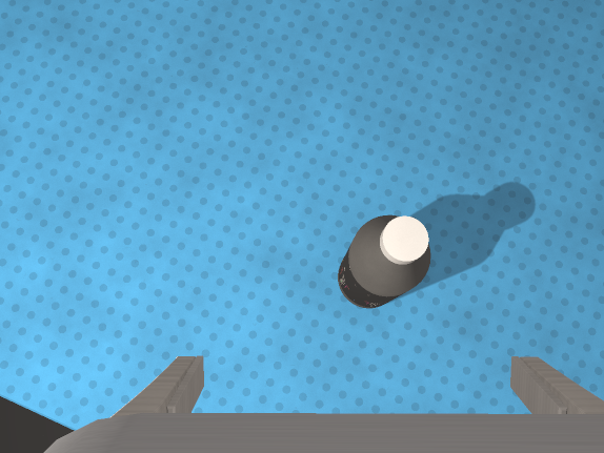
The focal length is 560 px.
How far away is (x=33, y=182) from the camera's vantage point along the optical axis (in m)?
0.56

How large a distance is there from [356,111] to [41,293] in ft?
1.18

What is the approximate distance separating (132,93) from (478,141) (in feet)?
1.19

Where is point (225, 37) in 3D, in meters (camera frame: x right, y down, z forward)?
(-0.081, -0.202, 0.601)

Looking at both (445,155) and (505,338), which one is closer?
(505,338)

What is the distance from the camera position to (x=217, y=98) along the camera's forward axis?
1.919 ft

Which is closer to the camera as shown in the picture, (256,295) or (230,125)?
(256,295)

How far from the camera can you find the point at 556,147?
1.895 feet

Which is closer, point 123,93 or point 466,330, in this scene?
point 466,330

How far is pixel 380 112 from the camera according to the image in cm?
58.4

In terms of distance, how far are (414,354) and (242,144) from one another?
10.58 inches

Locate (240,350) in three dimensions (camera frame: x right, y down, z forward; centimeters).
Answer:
(-5.8, 11.7, 52.8)

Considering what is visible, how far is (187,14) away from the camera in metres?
0.61

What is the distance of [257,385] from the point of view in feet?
1.71

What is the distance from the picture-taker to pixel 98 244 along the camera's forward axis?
1.800ft

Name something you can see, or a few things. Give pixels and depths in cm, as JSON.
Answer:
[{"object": "bottle", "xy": [384, 261], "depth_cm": 38.3}]

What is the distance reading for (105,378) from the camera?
0.52m

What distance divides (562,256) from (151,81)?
456 millimetres
